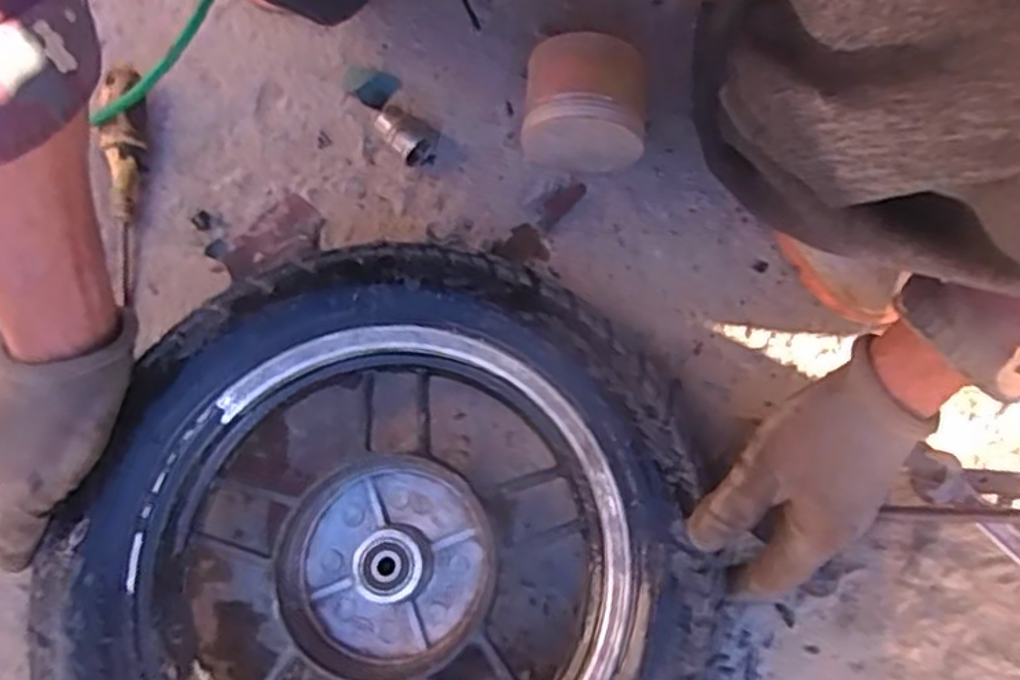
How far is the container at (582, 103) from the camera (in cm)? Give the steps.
Opposite edges: (582, 31), (582, 174)
True span ≈ 9.9 cm
Span in pixels = 174 - 31 = 143 px
Focal length ≈ 820 px
Depth = focal length * true span / span in pixels = 820 * 9.9 / 143 = 56.8 cm
